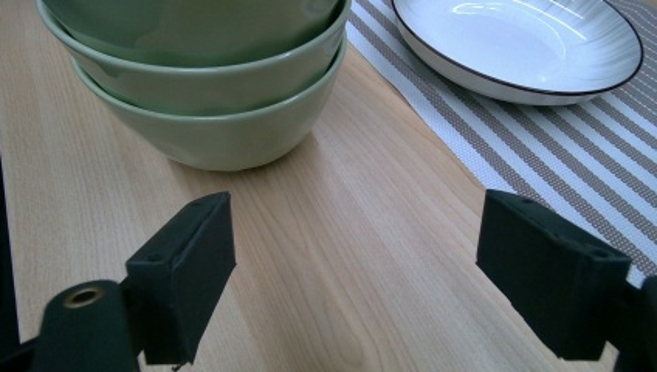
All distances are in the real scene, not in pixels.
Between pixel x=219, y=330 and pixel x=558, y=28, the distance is 341 millimeters.
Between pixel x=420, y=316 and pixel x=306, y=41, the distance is 127 millimeters.
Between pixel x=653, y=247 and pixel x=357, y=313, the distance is 168 millimeters.
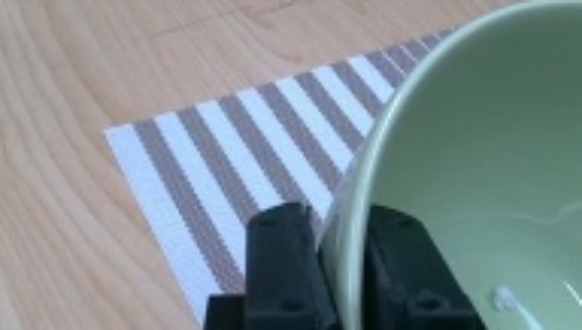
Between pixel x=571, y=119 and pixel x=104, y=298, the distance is 195 millimeters.
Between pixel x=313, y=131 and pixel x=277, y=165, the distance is 30 millimeters.
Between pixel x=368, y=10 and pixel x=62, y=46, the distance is 179 millimeters.
